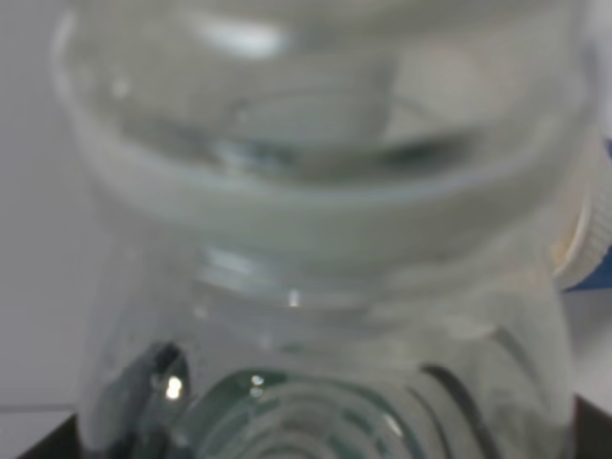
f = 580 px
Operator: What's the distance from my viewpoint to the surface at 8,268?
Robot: 12.3 in
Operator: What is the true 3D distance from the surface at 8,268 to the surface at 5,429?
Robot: 4.0 in
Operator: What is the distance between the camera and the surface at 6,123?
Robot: 11.4 in
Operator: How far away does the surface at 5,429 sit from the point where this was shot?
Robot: 13.4 in
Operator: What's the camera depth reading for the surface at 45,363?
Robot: 13.2 in
